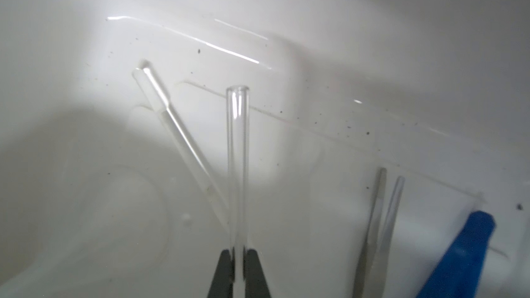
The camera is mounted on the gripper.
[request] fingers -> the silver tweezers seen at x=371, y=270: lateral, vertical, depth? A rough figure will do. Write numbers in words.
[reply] Right seven centimetres, then down two centimetres, then forward one centimetre
